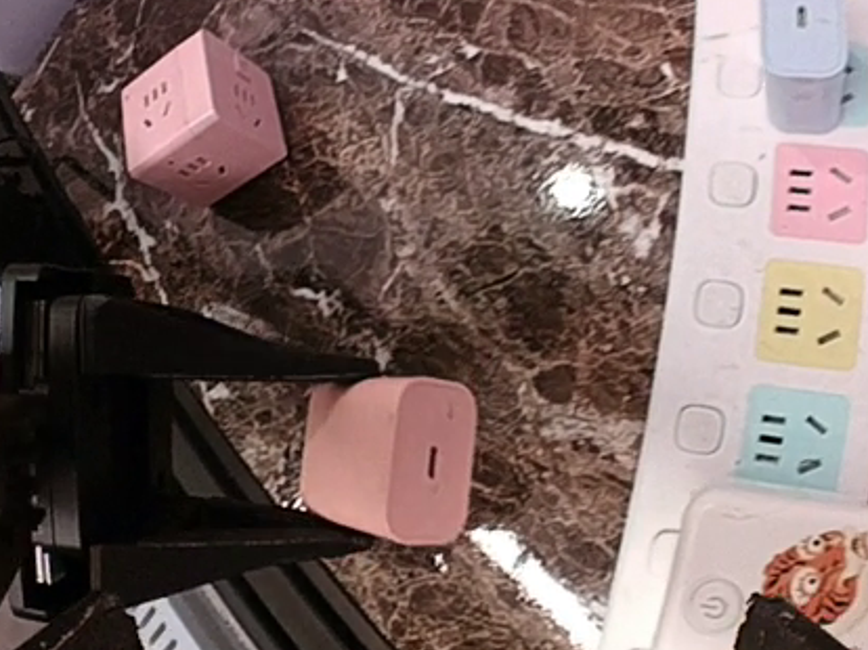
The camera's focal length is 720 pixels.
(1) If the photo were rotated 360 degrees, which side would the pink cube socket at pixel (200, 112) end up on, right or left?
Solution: left
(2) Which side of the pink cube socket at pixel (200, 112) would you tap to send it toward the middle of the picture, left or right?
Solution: left
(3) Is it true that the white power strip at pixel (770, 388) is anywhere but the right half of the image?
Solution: no
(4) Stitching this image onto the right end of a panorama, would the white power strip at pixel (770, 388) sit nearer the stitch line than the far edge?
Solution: no
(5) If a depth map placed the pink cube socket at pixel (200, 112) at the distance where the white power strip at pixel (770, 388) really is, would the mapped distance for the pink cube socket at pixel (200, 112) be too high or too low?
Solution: too low
